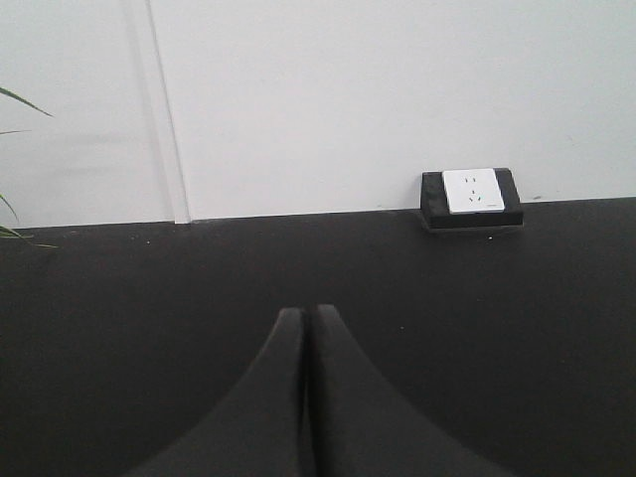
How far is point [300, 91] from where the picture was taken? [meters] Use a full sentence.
The camera sees point [300, 91] at a depth of 0.799 m.

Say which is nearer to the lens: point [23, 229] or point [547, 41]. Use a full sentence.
The nearer to the camera, of point [23, 229] and point [547, 41], is point [547, 41].

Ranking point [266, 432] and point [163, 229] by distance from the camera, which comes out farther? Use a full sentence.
Of point [266, 432] and point [163, 229], the one with the larger depth is point [163, 229].

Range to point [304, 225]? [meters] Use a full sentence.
The camera sees point [304, 225] at a depth of 0.840 m.

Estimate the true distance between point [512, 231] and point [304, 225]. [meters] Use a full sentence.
Point [512, 231] and point [304, 225] sit about 0.333 m from each other.

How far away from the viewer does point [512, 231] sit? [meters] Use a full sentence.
The photo places point [512, 231] at a depth of 0.771 m.

